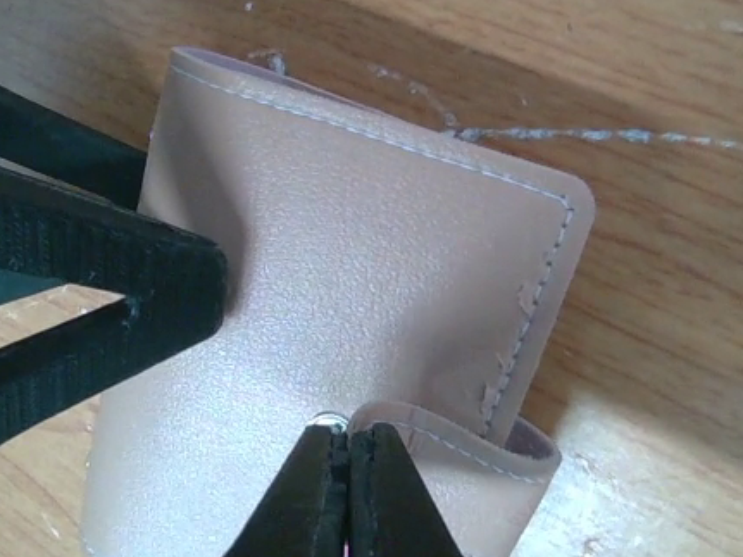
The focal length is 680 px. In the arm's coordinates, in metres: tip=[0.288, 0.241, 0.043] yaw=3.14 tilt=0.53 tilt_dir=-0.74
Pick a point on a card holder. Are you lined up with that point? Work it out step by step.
Card holder: at (402, 254)
Spot straight below the gripper: (383, 421)
Offset right in the picture ~ 0.004 m
Offset up in the picture ~ 0.026 m
Picture right, in the arm's axes = (cos(yaw), sin(yaw)) = (cos(3.14), sin(3.14)) = (-1.000, 0.002)
Picture up, in the arm's axes = (-sin(yaw), cos(yaw)) = (-0.002, -1.000)
Move = offset right * picture right + offset up * picture up = 0.004 * (-1.000, 0.002) + 0.026 * (-0.002, -1.000) = (-0.004, -0.026) m
New position = tip + move = (0.288, 0.241) + (-0.004, -0.026) = (0.284, 0.215) m
Length of the move = sqrt((-0.004)**2 + (-0.026)**2) = 0.026 m
Lined up (within 0.02 m)? 0.026 >= 0.02, so no
